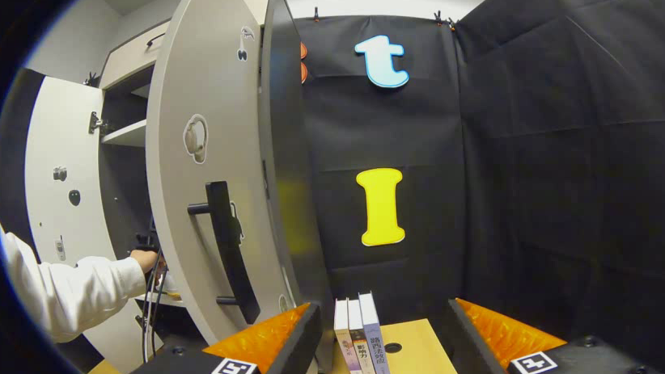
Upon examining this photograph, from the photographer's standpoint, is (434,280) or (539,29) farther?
(434,280)

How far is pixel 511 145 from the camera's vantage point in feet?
2.14

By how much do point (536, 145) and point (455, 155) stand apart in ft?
1.25

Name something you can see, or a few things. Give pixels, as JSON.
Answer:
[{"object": "white long sleeve", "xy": [70, 290]}]

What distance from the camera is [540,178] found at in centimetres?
54.2

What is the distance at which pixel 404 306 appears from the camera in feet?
3.12

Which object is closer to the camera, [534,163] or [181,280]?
[181,280]

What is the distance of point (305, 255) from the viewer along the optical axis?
526 millimetres

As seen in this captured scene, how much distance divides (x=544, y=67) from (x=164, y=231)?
0.85 m

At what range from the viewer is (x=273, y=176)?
0.41 metres

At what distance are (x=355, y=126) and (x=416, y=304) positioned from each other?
0.86m

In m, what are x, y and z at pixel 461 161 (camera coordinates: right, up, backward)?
(0.498, 0.114, -0.915)

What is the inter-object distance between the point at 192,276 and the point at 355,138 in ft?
2.68

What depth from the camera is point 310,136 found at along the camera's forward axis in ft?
3.01

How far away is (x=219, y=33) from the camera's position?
0.797 ft

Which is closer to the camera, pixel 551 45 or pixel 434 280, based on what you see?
pixel 551 45

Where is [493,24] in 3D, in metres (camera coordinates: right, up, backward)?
(0.530, 0.668, -0.609)

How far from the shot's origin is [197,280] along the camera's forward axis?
0.18 meters
